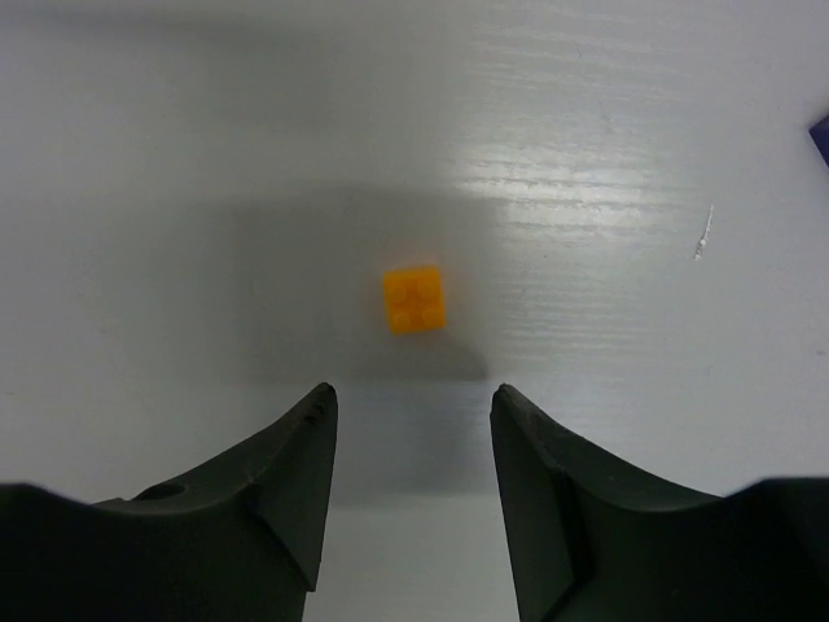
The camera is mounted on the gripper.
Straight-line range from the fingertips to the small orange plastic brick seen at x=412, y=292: 3.0cm.
